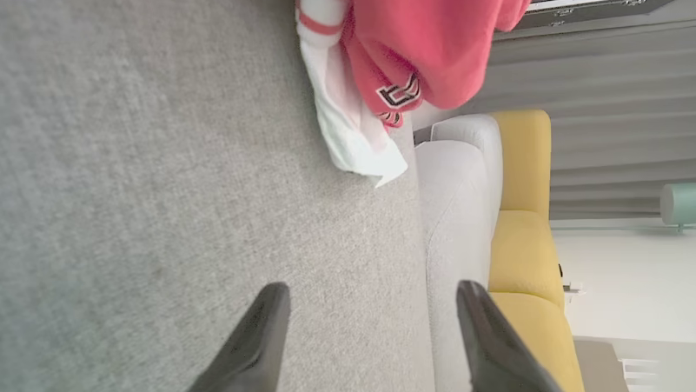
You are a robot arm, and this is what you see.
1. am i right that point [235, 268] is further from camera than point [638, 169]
no
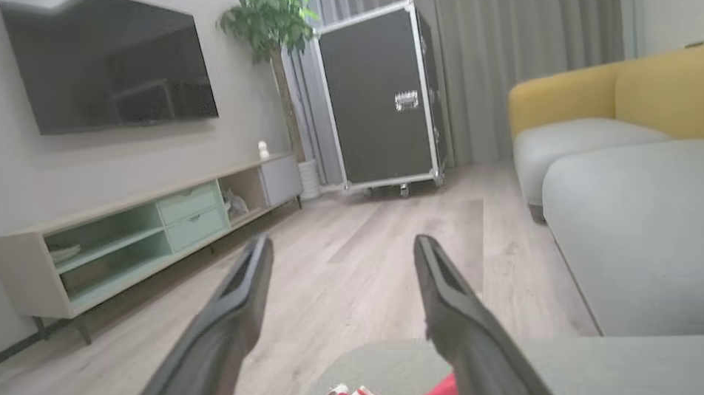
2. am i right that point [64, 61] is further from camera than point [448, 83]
no
